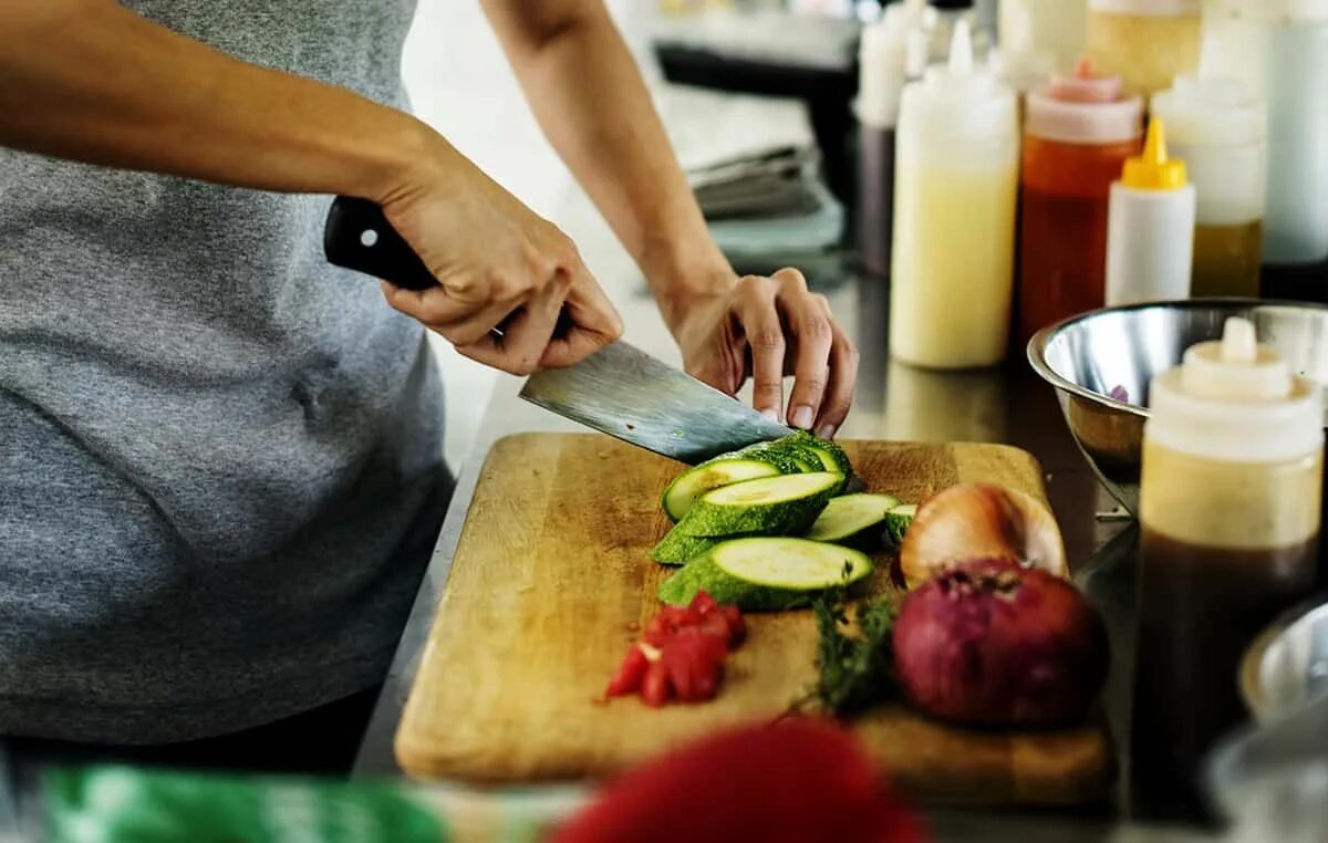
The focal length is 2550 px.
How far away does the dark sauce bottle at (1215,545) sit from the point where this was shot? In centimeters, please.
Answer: 107.1cm
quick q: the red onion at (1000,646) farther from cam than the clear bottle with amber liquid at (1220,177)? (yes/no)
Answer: No
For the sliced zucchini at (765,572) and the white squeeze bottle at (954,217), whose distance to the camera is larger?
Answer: The white squeeze bottle
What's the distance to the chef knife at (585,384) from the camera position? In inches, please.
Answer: 56.3in
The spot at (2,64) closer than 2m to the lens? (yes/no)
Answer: Yes
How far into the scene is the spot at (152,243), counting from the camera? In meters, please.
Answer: 1.432m
